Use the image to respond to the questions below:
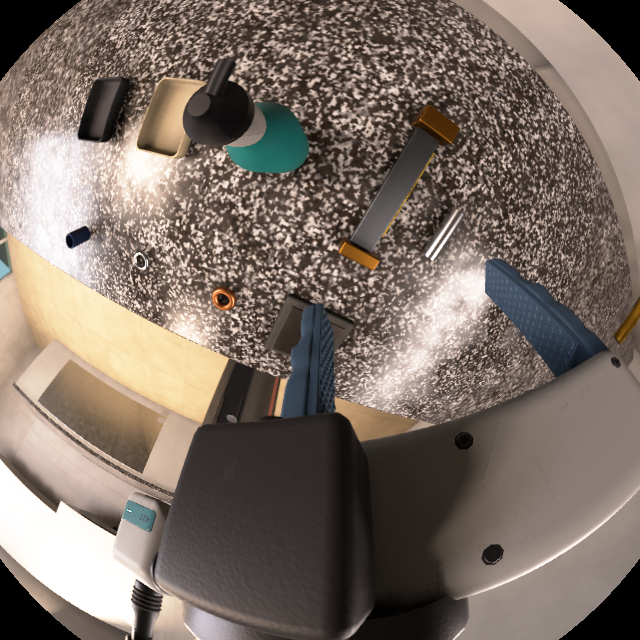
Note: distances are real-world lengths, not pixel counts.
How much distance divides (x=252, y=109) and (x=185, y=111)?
0.100 feet

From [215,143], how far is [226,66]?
35mm

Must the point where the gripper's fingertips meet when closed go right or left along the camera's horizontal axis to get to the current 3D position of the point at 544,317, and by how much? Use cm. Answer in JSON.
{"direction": "right", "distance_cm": 8.7}

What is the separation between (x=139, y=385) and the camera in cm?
195.7

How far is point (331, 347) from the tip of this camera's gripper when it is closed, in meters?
0.02

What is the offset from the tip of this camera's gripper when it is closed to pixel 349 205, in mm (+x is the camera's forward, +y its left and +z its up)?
(114, -28, 128)

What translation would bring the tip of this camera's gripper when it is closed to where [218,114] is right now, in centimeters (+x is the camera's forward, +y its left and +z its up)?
(-7.3, 4.5, 7.8)

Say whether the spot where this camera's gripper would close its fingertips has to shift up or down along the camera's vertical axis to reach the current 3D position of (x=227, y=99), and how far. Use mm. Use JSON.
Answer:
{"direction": "up", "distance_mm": 85}

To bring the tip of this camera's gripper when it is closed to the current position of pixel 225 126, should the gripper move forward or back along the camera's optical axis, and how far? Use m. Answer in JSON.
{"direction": "back", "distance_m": 0.067}

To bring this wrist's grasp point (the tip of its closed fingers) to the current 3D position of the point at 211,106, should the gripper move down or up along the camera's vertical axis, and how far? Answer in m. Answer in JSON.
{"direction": "up", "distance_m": 0.077}

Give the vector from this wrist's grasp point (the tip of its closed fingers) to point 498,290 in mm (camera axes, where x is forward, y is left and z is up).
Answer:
(-32, -91, 14)

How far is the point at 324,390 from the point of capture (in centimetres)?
8.8

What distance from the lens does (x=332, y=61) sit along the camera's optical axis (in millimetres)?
151

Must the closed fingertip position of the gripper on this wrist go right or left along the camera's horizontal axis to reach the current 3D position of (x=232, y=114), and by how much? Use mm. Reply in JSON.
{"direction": "left", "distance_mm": 40}

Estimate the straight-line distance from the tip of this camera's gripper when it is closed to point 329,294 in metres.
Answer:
0.18

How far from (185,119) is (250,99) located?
2.9cm

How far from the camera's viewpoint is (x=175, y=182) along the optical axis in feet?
0.75

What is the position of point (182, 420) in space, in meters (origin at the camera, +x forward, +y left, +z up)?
(2.136, 1.475, -1.078)

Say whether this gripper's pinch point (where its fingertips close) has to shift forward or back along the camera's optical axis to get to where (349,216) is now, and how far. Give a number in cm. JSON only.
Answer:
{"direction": "forward", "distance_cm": 12.2}

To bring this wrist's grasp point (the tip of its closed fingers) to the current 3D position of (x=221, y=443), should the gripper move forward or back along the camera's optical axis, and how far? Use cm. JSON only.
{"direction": "back", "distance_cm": 10.1}
